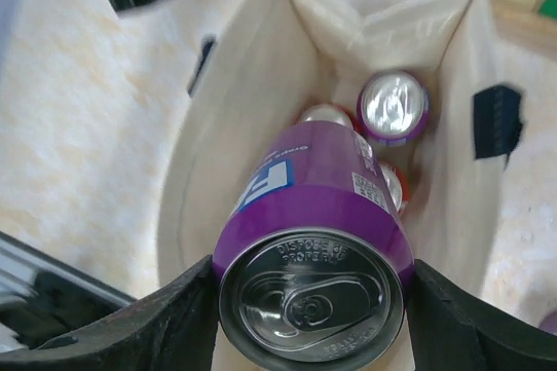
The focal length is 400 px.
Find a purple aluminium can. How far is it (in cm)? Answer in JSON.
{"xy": [313, 258], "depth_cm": 10.9}
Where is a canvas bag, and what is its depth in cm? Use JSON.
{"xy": [295, 45], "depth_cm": 29.6}
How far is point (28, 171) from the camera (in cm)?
55.0
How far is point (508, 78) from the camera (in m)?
0.438
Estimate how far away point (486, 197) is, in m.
0.223
